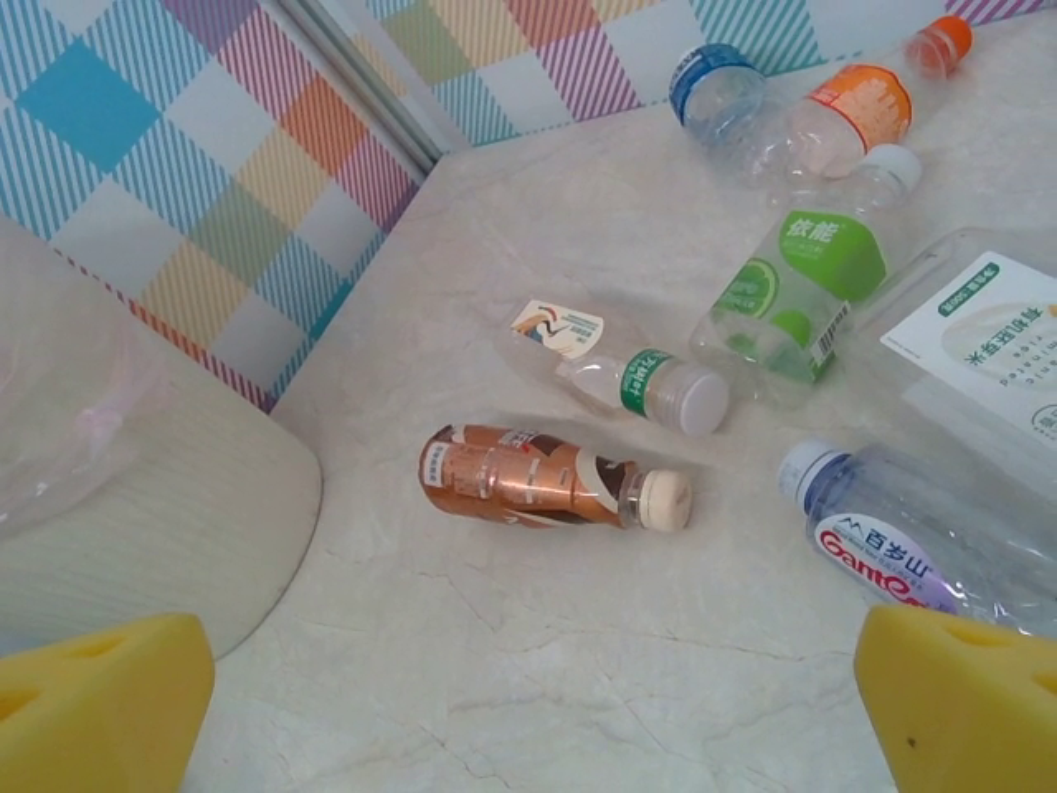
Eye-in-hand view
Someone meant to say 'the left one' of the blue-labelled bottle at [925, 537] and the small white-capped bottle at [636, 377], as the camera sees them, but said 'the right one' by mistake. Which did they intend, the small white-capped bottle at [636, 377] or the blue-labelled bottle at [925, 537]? the small white-capped bottle
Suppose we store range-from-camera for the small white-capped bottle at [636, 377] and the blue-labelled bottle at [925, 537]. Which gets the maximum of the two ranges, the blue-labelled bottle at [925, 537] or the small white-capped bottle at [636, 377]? the small white-capped bottle
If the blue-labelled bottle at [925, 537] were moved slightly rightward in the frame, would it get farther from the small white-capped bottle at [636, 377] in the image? yes
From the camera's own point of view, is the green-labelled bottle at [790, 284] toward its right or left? right
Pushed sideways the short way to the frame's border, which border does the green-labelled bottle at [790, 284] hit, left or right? right
